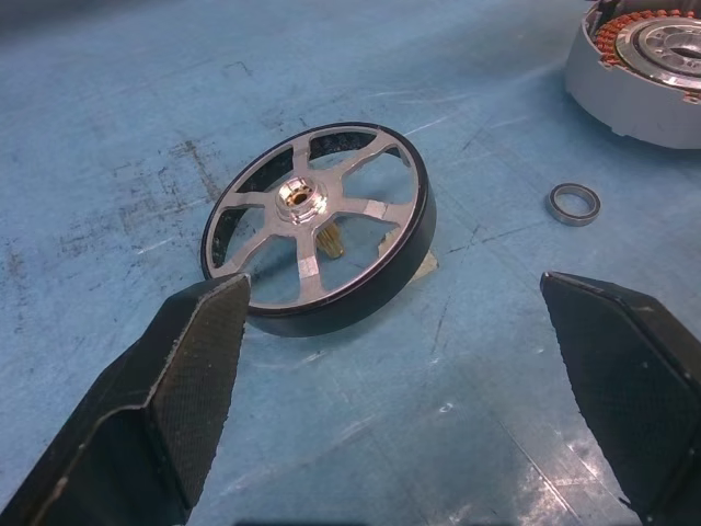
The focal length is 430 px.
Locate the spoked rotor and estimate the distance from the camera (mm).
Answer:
(317,227), 141 mm

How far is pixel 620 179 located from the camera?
18.3 centimetres

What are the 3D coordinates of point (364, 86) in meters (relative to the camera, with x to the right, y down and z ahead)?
(0.007, -0.096, 0.233)

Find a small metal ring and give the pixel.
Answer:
(574, 203)

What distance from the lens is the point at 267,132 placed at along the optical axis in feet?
0.713

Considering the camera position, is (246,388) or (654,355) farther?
(246,388)

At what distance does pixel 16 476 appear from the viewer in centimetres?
13.0

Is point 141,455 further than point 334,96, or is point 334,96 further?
point 334,96

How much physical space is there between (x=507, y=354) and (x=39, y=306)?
0.175m

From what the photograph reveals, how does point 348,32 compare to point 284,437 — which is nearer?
point 284,437

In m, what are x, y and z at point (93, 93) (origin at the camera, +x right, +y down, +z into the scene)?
(-0.154, -0.102, 0.256)

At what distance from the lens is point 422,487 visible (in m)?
0.121

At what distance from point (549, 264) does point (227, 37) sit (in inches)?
9.58

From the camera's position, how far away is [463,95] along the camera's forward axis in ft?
0.729

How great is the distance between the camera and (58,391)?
0.145 metres

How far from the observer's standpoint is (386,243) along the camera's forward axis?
0.493 feet

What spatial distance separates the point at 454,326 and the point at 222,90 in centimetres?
18.5

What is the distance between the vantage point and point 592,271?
158 millimetres

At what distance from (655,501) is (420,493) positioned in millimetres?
67
